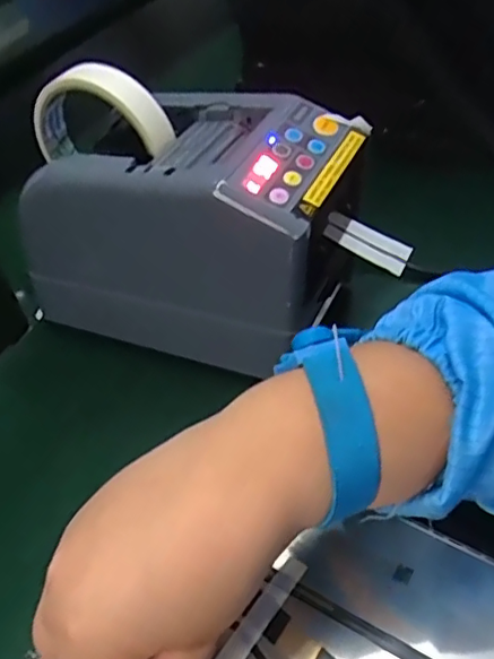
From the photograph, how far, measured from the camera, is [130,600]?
0.199m

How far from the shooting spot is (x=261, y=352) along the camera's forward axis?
37.1cm

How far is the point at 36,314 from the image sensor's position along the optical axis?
1.522 feet

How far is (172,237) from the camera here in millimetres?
350

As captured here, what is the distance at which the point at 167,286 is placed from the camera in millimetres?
374

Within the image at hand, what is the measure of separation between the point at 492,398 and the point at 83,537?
150 mm

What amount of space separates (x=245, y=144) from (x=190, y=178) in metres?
0.065

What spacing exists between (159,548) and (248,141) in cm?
25.5

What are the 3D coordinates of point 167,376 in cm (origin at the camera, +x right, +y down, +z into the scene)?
(-5.1, 3.1, 40.9)

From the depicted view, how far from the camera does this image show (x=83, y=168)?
355 millimetres

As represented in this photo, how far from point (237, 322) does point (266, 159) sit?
9.2cm

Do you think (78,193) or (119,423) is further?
(119,423)

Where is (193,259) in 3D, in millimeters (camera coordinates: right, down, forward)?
(-29, -38, 353)

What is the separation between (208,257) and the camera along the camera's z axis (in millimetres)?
347

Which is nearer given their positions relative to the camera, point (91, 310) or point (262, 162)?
point (262, 162)

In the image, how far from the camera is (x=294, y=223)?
0.310 meters

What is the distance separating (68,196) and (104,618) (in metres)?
0.236

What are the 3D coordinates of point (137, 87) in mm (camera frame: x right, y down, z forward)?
(-62, -138, 373)

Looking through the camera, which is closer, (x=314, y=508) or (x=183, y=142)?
(x=314, y=508)

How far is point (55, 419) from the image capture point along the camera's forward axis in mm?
395

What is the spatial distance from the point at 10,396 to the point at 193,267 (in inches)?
6.08

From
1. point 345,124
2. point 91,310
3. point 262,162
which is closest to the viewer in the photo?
point 262,162

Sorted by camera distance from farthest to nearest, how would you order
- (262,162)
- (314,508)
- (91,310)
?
(91,310), (262,162), (314,508)
